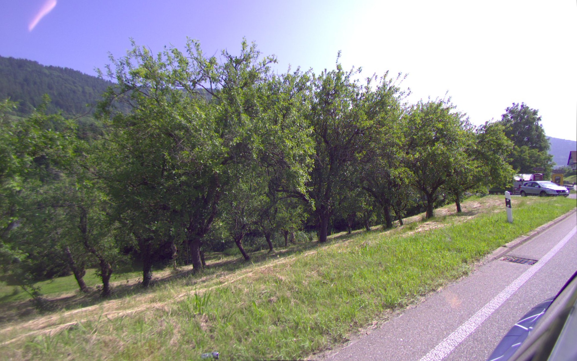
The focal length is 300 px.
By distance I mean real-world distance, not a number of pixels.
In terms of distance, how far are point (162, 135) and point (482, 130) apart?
16.5 metres

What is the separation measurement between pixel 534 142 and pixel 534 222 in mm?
75692

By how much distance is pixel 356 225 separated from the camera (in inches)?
1698

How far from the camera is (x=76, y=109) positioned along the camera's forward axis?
5.91 metres

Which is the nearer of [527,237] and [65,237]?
[527,237]

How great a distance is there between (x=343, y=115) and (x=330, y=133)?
257 cm

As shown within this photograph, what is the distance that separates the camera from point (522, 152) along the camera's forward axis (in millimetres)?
62385

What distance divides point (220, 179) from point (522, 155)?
75.4m

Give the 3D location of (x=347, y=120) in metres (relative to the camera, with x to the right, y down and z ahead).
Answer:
(2.01, -1.74, 9.50)

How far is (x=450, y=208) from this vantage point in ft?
101

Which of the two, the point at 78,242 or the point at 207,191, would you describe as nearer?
the point at 207,191

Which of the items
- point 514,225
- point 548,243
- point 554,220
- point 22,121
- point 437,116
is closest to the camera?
point 22,121

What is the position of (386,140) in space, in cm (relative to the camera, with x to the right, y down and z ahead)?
(405, -142, 1189)

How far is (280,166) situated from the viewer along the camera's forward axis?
7882 mm

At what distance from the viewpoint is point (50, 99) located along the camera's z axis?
20.0ft

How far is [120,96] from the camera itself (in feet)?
23.7

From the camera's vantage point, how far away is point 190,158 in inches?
211

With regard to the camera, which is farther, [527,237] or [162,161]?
[527,237]

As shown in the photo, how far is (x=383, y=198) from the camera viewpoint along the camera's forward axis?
49.3 feet

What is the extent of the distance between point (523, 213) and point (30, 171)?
578 inches

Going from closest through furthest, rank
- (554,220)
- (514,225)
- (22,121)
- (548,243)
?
(22,121) < (548,243) < (514,225) < (554,220)

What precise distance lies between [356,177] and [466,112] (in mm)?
9704

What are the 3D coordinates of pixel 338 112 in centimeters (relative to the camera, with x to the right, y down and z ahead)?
(157, -182, 877)
